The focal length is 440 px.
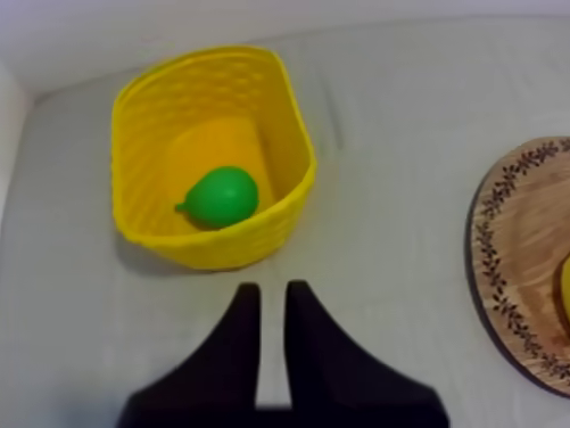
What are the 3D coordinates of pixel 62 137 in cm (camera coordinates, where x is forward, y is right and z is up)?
(58.8, -33.0, 11.5)

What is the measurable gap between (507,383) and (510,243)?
15.4cm

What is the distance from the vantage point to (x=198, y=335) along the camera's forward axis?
44.4 cm

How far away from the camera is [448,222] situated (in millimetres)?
473

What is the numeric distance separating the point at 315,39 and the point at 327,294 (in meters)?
0.388

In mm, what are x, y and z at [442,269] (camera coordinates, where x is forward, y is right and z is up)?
(450, 169, -59)

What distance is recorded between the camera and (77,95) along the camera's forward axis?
0.624 m

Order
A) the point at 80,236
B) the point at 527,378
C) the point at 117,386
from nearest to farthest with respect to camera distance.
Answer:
1. the point at 527,378
2. the point at 117,386
3. the point at 80,236

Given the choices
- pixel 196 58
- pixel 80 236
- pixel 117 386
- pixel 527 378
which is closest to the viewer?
pixel 527 378

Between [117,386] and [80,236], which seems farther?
[80,236]

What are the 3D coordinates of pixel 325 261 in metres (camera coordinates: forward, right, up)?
(0.470, 0.044, -0.051)

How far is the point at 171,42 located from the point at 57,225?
0.313 meters

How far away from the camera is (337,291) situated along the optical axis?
45.4cm

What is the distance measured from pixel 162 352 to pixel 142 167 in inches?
8.04

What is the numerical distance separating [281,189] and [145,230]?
0.525 feet

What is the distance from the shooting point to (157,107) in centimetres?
49.6

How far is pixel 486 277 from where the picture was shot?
16.84 inches

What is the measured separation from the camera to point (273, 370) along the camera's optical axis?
42.4 cm

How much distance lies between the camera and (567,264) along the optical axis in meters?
0.409

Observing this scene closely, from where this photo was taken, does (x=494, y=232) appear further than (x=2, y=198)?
No

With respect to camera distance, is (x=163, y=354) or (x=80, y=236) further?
(x=80, y=236)

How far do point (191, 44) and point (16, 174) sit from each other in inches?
13.01

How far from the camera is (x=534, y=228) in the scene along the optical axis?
453mm
